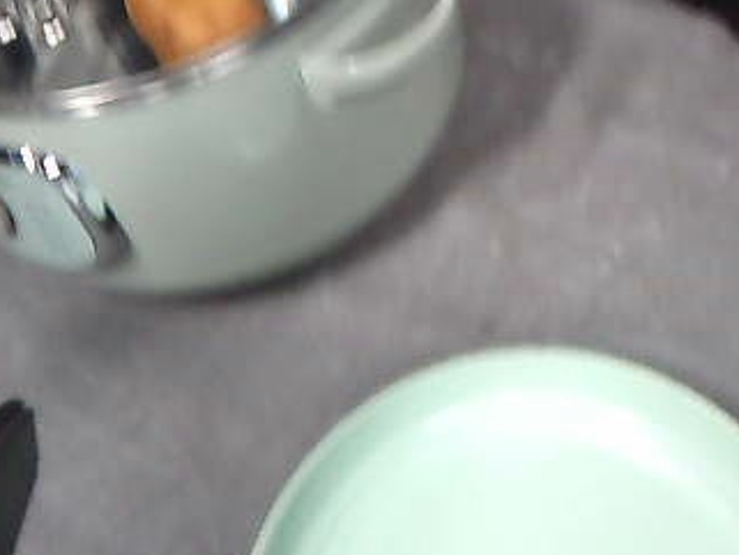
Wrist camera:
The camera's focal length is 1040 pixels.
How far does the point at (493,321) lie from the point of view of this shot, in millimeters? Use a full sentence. The photo places the point at (493,321) at a depth of 444 millimetres.
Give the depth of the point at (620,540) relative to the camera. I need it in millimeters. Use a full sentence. The distance between the lens and the point at (620,540) is 371 millimetres.
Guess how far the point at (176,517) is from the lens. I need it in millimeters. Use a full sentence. The z-distance from the camera to the point at (176,517) is 429 millimetres.
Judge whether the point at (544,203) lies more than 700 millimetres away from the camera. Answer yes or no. no
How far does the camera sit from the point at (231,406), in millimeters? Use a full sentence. From the lens, the point at (231,406) is about 452 millimetres away.
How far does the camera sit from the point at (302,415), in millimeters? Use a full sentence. The point at (302,415) appears at a camera distance of 440 millimetres.
